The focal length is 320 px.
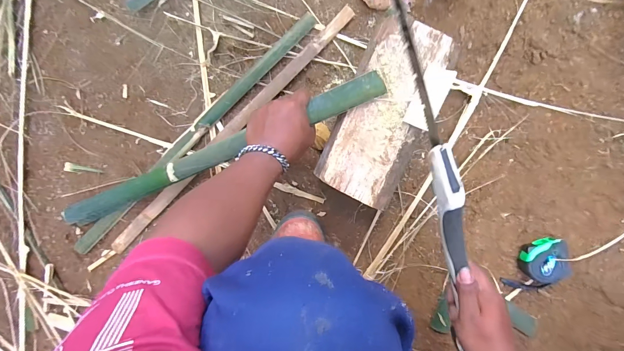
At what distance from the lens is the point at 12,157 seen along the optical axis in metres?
0.665

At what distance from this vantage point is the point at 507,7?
1.772ft

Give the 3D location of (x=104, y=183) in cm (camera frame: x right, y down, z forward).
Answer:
(-43.0, 1.7, 65.4)

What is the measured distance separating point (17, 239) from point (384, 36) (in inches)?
33.00

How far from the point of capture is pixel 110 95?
25.55 inches

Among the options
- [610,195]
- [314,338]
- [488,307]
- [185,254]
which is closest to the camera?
[314,338]

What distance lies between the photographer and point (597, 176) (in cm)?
54.6

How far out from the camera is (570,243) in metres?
0.562

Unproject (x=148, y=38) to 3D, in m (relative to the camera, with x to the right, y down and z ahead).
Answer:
(-0.327, -0.274, 0.632)

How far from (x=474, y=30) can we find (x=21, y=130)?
0.915 meters

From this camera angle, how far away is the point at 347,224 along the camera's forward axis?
2.001ft

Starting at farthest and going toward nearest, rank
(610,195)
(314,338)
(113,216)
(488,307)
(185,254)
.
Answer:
(113,216) → (610,195) → (488,307) → (185,254) → (314,338)

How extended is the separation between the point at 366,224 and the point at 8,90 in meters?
0.790

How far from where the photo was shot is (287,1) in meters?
0.599

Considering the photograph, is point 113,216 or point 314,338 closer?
point 314,338

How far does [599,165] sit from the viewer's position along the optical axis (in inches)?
21.36

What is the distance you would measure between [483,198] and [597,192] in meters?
0.190

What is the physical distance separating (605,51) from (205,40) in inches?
27.92

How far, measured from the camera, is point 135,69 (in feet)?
2.102

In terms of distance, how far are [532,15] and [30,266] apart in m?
1.103

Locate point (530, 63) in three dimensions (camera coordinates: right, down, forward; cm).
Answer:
(37.3, -19.2, 54.0)

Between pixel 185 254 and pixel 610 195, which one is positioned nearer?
pixel 185 254

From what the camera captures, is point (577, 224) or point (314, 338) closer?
point (314, 338)
